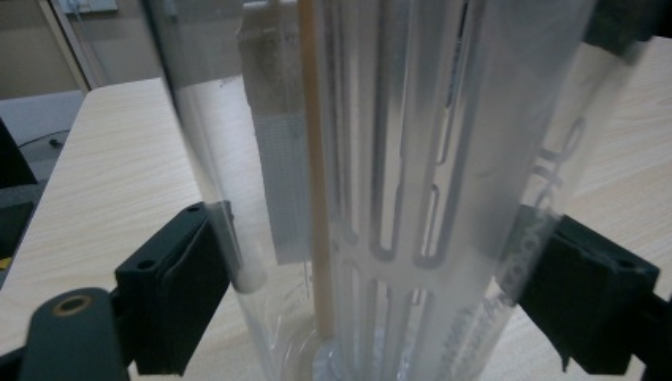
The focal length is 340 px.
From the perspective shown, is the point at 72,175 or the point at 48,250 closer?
the point at 48,250

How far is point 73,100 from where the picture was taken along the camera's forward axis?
4.945 ft

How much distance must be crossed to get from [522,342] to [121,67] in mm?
1706

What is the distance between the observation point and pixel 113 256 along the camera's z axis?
19.2 centimetres

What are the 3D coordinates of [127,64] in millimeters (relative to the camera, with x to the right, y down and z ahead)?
(-865, -525, 1424)

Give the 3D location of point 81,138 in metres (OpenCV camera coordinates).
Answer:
(-0.235, -0.047, 0.316)

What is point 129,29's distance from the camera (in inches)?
53.41

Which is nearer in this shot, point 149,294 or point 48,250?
point 149,294

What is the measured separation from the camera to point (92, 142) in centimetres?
30.9

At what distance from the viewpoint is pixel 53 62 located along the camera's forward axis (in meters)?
1.326

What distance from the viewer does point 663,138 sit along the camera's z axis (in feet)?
0.944

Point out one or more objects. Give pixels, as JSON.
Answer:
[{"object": "transparent wall", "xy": [381, 183]}, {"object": "pale stick", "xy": [314, 173]}]

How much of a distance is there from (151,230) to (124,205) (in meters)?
0.038

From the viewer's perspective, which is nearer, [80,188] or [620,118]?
[80,188]

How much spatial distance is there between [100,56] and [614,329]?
1739 millimetres

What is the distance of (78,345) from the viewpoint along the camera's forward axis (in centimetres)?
5.0

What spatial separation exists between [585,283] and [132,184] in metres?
0.270

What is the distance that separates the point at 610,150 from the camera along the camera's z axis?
0.897 feet
